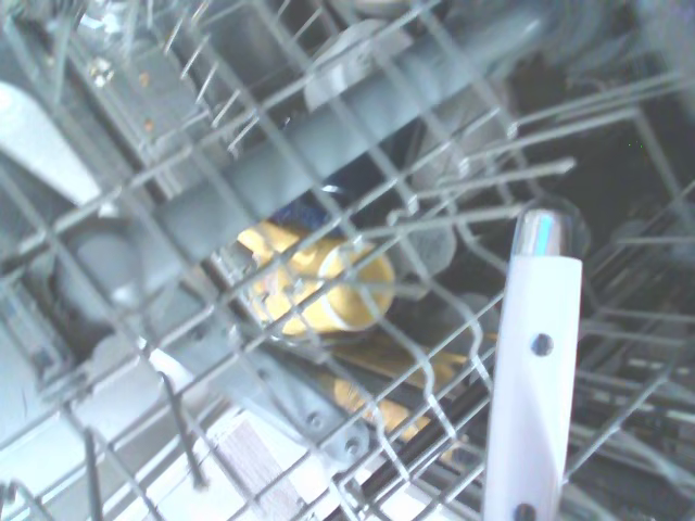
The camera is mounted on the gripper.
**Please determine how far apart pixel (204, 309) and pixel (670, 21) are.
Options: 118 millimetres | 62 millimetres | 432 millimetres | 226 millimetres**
226 millimetres

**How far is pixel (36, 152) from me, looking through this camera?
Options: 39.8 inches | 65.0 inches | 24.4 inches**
24.4 inches

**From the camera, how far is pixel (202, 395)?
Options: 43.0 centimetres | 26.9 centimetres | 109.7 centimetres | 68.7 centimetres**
68.7 centimetres

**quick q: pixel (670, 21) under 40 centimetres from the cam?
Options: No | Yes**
Yes

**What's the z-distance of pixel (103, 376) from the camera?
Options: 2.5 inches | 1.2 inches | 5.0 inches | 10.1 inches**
10.1 inches

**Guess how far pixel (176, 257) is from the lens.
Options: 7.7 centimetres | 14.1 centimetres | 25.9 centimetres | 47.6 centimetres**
25.9 centimetres

